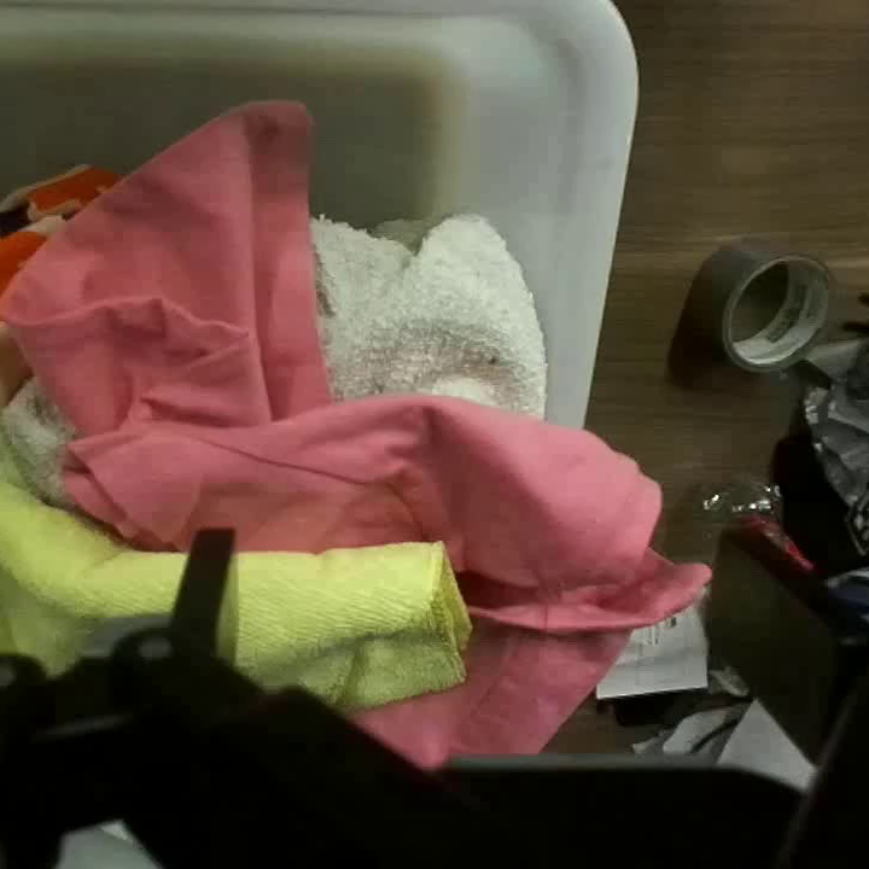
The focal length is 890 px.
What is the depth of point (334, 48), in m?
0.301
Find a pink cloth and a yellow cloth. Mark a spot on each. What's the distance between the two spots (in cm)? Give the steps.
Pink cloth: at (158, 309), depth ≈ 26.2 cm
Yellow cloth: at (351, 613), depth ≈ 25.2 cm
Offset across the image ≈ 10.5 cm
Depth offset = 26.2 - 25.2 = 1.0 cm
Total distance = √(offset across the image² + depth offset²) = √(10.5² + 1.0²) = 10.5 cm
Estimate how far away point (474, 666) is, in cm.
32.0
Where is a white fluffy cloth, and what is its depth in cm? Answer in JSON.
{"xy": [427, 311], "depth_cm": 26.6}
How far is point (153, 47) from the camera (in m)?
0.294
